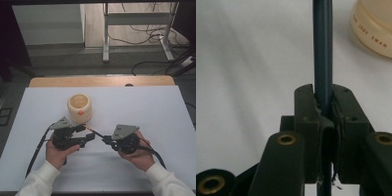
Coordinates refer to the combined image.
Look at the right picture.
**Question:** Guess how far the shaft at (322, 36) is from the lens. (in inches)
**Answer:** Looks like 3.1 in.

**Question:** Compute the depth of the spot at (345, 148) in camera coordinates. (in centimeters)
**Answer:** I'd say 7.4 cm.

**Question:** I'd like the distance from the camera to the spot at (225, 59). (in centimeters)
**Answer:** Approximately 22.0 cm.

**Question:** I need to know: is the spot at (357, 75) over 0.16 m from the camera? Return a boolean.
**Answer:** true

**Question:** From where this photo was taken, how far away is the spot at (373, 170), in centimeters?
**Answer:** Around 6.3 cm.

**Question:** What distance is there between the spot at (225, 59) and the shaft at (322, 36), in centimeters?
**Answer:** I'd say 16.1 cm.

